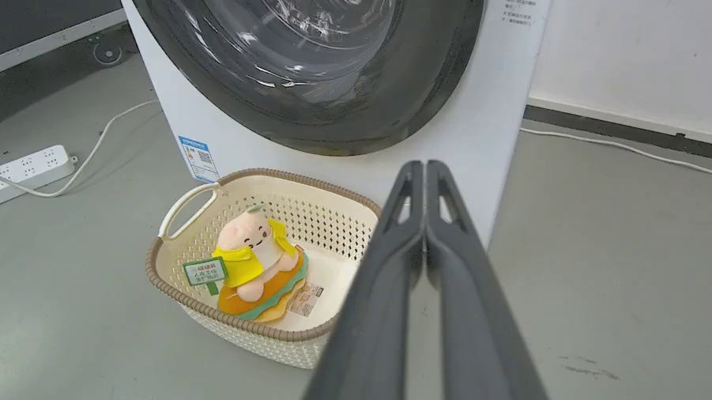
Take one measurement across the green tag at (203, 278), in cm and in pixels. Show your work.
Actual size ≈ 4.9 cm
Endpoints: (188, 281), (225, 274)
Size in the image = √((225 − 188)² + (281 − 274)²) = 38 px
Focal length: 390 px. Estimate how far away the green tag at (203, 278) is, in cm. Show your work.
Distance from the camera = focal length × actual size / size in the image = 390 × 4.9 / 38 = 50.3 cm
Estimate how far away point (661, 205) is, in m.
0.836
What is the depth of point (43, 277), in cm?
64.5
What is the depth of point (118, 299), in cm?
62.0
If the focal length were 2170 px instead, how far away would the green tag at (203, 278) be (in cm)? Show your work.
Distance from the camera = focal length × actual size / size in the image = 2170 × 4.9 / 38 = 279.8 cm
